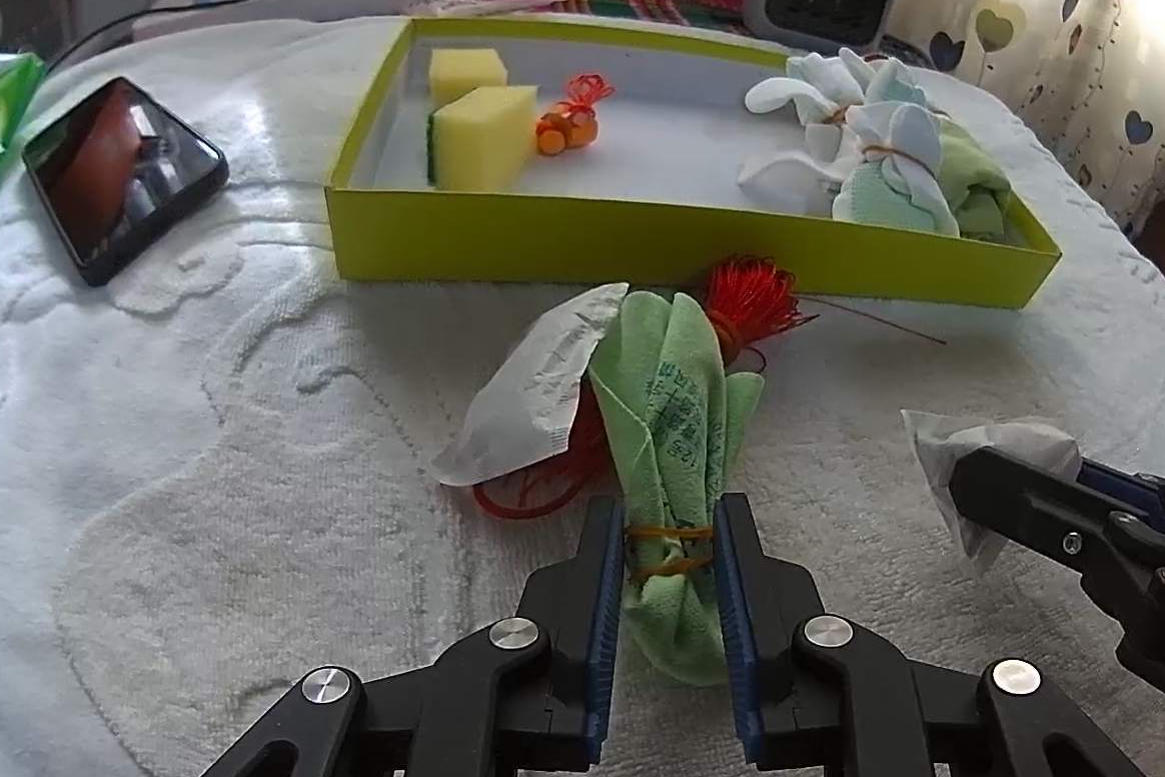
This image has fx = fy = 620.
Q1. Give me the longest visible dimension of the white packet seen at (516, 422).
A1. Best guess, 5.6 centimetres.

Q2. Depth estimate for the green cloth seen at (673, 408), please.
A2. That's 13.0 centimetres.

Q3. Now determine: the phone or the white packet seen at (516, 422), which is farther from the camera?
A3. the phone

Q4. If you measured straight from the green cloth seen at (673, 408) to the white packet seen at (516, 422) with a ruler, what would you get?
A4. 3.3 centimetres or so.

